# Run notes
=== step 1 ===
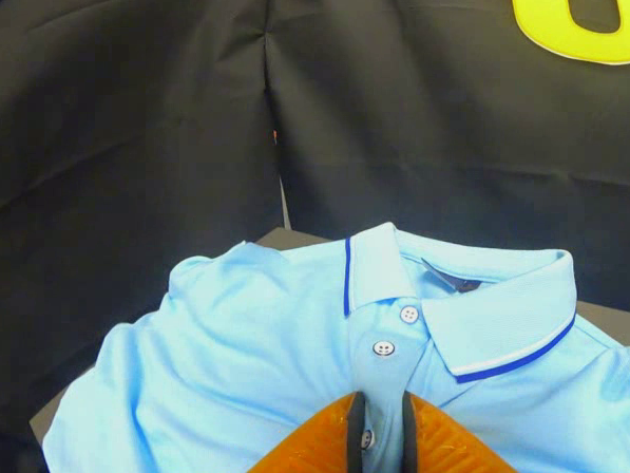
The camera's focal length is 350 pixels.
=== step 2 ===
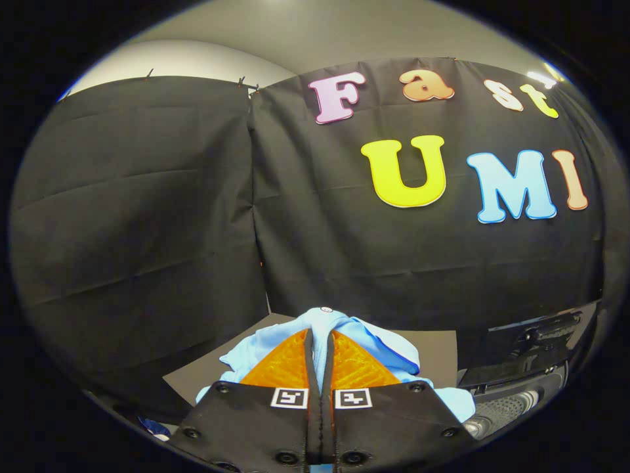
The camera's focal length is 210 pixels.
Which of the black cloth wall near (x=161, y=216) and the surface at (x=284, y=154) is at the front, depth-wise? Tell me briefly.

the black cloth wall near (x=161, y=216)

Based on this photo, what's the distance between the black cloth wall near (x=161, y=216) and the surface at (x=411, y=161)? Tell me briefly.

92.1 centimeters or so.

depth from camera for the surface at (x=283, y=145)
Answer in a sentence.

It's 85.7 centimeters away.

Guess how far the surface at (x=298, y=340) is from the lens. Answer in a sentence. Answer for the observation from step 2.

The camera is 11.3 centimeters from the surface at (x=298, y=340).

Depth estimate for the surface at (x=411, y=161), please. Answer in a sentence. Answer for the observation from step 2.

Its depth is about 71.1 centimeters.

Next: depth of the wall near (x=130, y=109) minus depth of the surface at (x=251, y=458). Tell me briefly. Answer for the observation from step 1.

40.7 centimeters.

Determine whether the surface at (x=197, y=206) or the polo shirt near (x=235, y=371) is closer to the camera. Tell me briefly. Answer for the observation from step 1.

the polo shirt near (x=235, y=371)

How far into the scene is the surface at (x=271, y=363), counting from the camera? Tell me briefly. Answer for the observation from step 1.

About 17.0 centimeters.

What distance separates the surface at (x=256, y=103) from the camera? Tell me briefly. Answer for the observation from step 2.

Somewhere near 88.5 centimeters.

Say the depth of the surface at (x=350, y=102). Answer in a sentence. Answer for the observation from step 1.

The depth is 64.6 centimeters.

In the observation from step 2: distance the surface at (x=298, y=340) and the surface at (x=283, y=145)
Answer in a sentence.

The distance is about 92.0 centimeters.

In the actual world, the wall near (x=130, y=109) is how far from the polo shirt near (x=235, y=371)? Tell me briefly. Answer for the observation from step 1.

Close to 58.0 centimeters.

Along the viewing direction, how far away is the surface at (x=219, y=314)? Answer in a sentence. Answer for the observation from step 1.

It's 20.7 centimeters away.

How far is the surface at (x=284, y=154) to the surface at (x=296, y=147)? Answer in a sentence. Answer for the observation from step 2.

They're about 5.9 centimeters apart.

